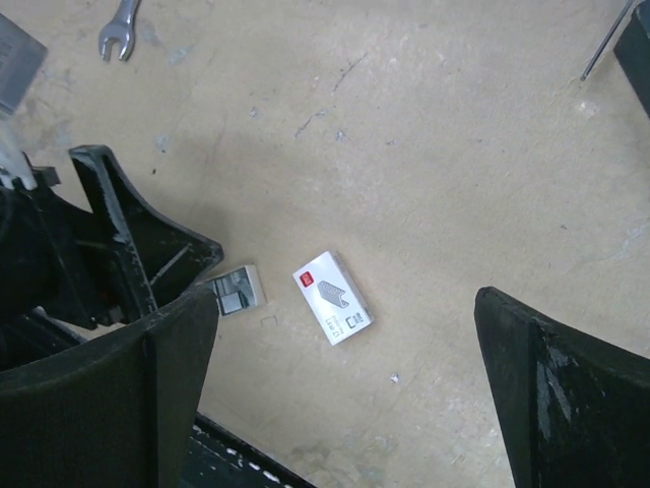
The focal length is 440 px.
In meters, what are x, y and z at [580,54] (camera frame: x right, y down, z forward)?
(0.148, -0.109, 0.246)

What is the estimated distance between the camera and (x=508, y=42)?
26.1cm

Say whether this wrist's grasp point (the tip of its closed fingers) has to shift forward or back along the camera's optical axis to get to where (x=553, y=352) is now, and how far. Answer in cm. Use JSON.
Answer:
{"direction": "back", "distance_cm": 5.9}

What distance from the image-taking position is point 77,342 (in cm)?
39.3

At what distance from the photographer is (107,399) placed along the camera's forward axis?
0.278 feet

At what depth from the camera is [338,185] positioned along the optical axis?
30.1cm

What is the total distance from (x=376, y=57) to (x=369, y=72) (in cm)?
1.1

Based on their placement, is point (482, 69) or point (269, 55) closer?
point (482, 69)

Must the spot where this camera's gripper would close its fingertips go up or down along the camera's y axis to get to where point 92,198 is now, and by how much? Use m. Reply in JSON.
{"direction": "up", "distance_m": 0.040}

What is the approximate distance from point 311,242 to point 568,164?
168 mm

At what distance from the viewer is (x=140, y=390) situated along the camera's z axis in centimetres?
9.7

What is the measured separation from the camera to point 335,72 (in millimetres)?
303

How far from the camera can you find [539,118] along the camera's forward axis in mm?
254

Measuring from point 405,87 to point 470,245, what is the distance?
0.361 ft

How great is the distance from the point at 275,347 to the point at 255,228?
3.41 inches

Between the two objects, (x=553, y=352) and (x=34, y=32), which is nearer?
(x=553, y=352)

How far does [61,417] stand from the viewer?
0.071m

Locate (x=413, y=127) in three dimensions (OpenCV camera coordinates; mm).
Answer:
(57, -75, 282)

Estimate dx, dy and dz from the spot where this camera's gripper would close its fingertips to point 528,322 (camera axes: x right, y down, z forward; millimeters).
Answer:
(43, 2, -44)

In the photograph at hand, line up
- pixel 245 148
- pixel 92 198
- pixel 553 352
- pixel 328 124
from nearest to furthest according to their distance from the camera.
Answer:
pixel 553 352, pixel 92 198, pixel 328 124, pixel 245 148

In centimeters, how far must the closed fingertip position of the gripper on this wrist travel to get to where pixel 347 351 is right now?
15.7

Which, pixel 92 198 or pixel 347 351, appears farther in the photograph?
pixel 347 351

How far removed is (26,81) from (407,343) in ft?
0.812

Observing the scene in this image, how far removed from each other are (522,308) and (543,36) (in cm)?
21.1

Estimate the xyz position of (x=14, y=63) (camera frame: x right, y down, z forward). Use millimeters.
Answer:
(-142, -82, 209)

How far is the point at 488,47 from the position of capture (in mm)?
266

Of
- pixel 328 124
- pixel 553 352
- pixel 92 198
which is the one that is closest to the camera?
pixel 553 352
